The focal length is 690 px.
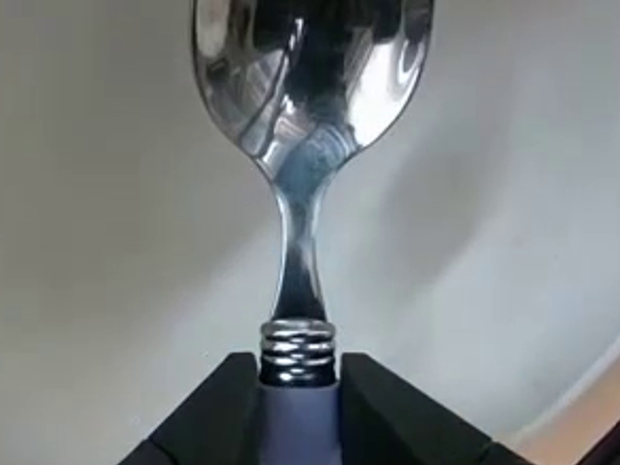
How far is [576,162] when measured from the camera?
0.486 feet

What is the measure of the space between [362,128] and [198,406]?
4.7 centimetres

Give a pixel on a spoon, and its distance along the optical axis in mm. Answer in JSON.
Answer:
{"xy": [311, 9], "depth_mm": 99}

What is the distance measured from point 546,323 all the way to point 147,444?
106mm

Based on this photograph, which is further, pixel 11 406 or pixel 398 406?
pixel 11 406

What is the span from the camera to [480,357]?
15.5cm

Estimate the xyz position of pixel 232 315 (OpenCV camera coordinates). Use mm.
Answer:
(-19, 20, 163)

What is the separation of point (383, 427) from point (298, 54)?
0.053 metres

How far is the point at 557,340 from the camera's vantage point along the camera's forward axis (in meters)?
0.149

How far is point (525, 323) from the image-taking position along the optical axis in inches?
6.03

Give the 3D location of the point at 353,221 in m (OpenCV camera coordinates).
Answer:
(0.010, -0.002, 0.171)

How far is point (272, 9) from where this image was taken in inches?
3.90

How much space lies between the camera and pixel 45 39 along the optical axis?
0.149 meters

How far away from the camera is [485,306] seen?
0.158 metres

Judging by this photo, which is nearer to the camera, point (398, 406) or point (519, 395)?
point (398, 406)

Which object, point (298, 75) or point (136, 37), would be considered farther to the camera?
point (136, 37)

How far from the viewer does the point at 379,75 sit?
102mm
